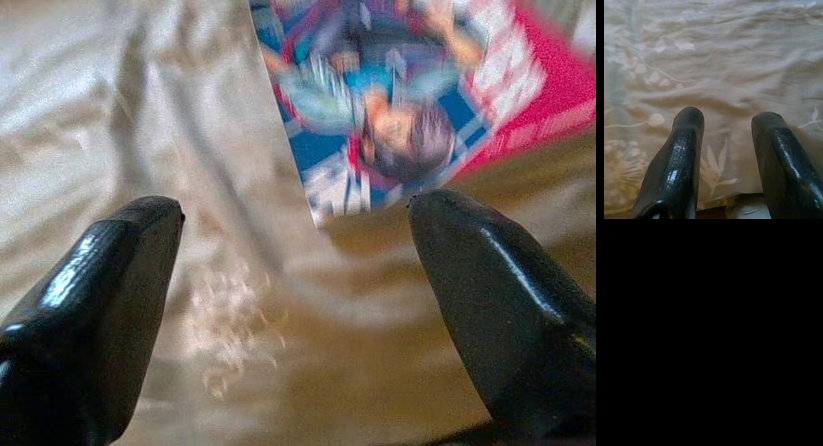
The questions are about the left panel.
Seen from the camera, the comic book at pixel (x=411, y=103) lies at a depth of 18cm.
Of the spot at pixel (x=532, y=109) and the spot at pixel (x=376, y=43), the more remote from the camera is the spot at pixel (x=376, y=43).
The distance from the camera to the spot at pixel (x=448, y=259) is 8cm.
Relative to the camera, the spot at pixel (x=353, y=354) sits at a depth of 15cm.
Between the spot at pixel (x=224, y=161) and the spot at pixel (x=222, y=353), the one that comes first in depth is the spot at pixel (x=222, y=353).
